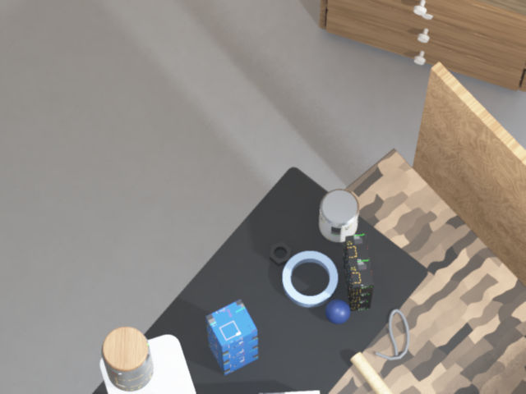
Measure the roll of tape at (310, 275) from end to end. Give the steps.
Real size ~ 10.8 cm
Edge pixels: (310, 251), (310, 306)
Size in pixels = 306 - 251 = 55 px
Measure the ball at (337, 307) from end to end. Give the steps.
Real size ~ 4.6 cm
Edge pixels: (337, 299), (337, 323)
Size in pixels = 323 - 299 = 24 px
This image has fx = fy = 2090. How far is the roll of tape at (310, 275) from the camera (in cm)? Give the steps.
Depth = focal length * real size / size in pixels = 2090 * 10.8 / 55 = 410.4 cm
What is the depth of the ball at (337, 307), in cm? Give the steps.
Depth = focal length * real size / size in pixels = 2090 * 4.6 / 24 = 400.6 cm
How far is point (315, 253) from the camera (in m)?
3.995
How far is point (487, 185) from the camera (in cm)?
405.3
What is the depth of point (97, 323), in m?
4.824
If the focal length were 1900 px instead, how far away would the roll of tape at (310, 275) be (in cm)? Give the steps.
Depth = focal length * real size / size in pixels = 1900 * 10.8 / 55 = 373.1 cm
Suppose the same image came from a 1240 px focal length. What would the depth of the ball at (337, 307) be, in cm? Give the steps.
Depth = focal length * real size / size in pixels = 1240 * 4.6 / 24 = 237.7 cm
